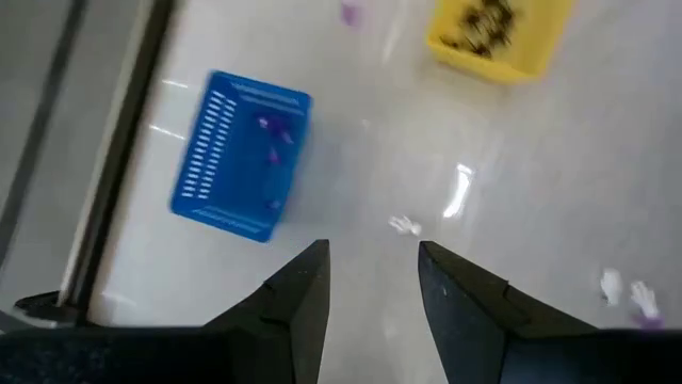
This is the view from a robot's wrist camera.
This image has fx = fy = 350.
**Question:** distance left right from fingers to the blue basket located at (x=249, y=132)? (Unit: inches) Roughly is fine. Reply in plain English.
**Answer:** From here, 5 inches to the left.

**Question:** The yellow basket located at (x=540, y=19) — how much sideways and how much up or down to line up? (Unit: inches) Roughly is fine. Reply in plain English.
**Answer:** 8 inches to the right and 4 inches up, roughly.

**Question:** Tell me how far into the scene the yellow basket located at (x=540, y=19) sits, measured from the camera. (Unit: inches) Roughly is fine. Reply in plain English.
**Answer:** That's 14 inches.

